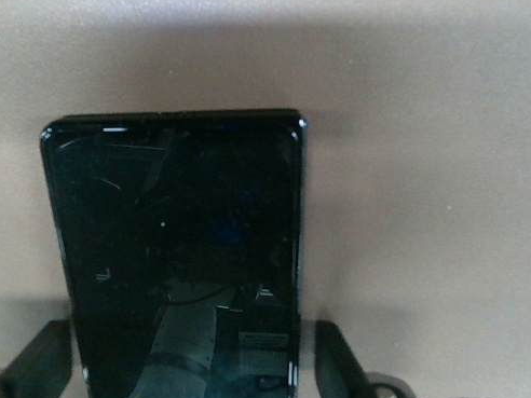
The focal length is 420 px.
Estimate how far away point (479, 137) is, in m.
0.117
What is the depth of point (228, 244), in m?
0.121
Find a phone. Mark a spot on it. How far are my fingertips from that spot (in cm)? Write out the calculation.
Where the fingertips would meet: pixel (196, 333), depth ≈ 16.4 cm
Phone: pixel (176, 206), depth ≈ 11.7 cm
Ahead = object depth − fingertip depth = 11.7 − 16.4 = -4.7 cm
Right of the fingertips ≈ -0.3 cm
Down from the fingertips ≈ -5.3 cm
Distance = √(ahead² + right² + down²) = √((-4.7)² + (-0.3)² + (-5.3)²) = 7.1 cm
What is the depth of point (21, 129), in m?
0.120
